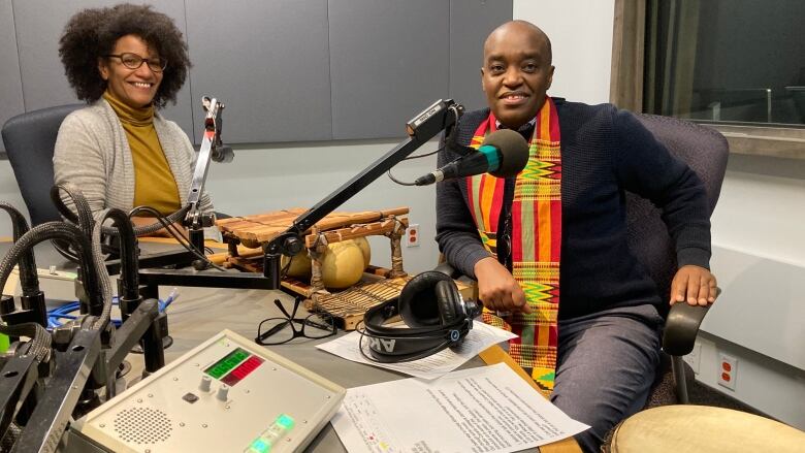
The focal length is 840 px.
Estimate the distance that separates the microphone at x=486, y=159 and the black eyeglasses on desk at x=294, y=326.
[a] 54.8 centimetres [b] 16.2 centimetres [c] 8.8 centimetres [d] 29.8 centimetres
a
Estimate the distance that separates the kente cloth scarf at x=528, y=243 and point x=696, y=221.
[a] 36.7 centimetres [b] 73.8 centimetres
a
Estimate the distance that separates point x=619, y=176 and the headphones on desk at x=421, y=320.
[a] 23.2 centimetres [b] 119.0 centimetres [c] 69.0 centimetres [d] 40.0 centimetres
c
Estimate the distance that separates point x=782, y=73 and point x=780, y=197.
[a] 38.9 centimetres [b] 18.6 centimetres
a
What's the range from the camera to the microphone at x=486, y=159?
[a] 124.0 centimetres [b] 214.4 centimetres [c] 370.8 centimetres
a
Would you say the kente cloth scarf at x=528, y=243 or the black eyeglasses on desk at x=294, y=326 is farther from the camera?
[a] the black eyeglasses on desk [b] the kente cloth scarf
b
